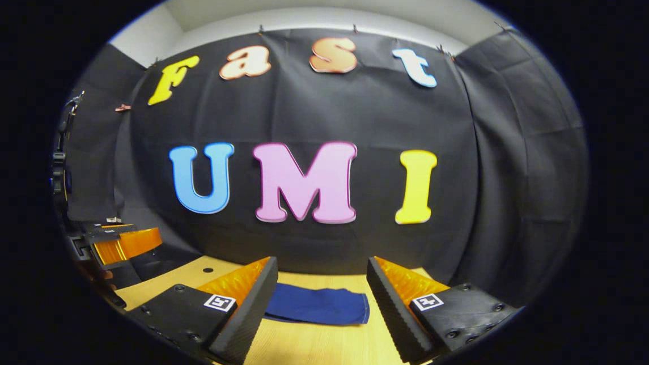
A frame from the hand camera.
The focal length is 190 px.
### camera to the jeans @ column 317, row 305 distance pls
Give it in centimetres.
46.8cm or so.

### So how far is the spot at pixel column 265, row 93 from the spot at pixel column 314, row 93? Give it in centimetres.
About 20.1cm.

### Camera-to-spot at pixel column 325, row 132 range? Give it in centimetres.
Roughly 62.3cm from the viewpoint.

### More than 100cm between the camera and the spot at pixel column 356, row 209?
No.

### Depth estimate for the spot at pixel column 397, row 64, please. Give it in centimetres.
About 60.2cm from the camera.

